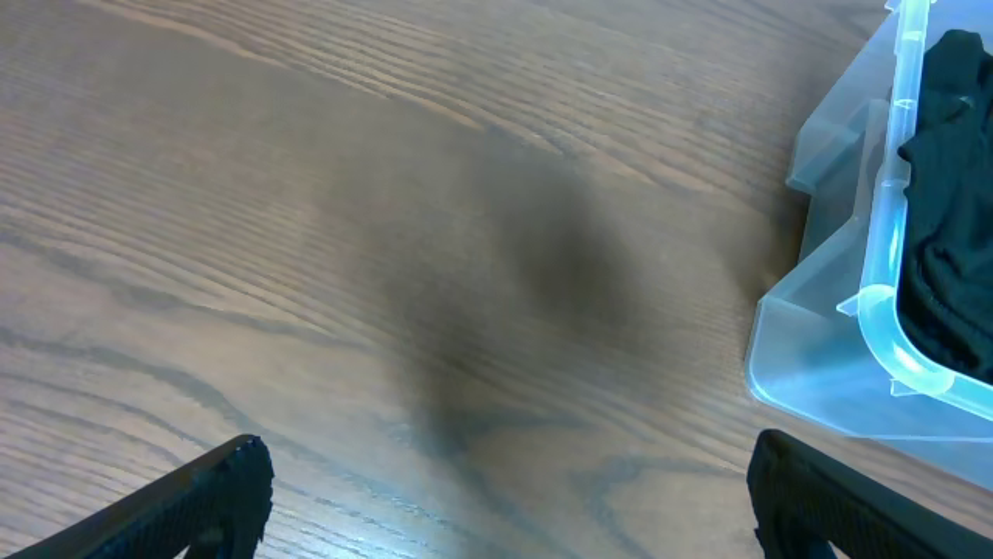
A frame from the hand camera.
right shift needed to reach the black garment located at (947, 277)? yes
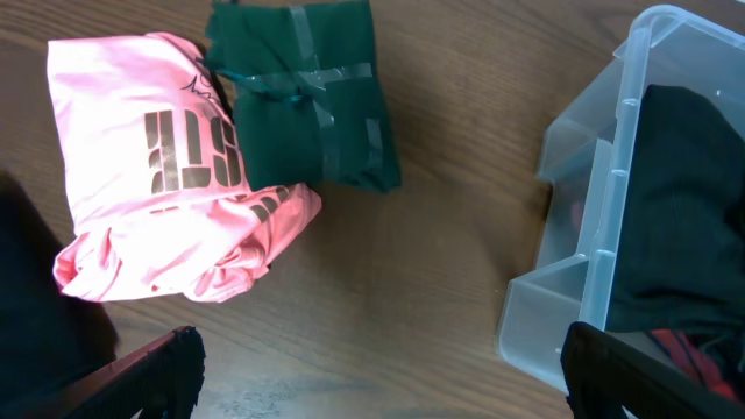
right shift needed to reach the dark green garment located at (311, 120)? no
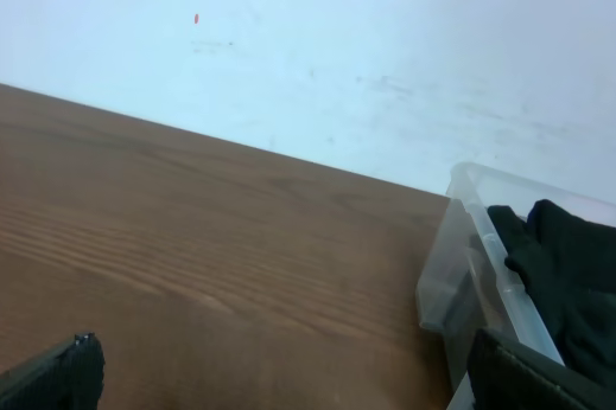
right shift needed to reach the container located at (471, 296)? yes
